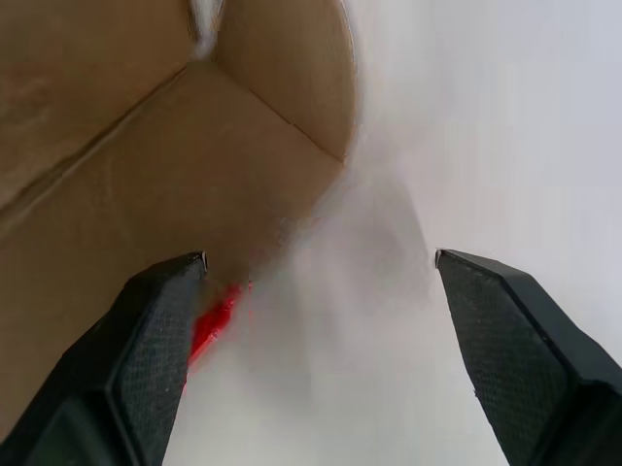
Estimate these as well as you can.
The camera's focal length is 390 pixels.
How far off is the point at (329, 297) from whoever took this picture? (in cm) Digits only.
11.2

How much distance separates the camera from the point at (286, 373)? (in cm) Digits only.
10.6

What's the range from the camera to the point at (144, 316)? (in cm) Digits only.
6.5

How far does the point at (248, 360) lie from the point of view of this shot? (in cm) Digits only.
10.4

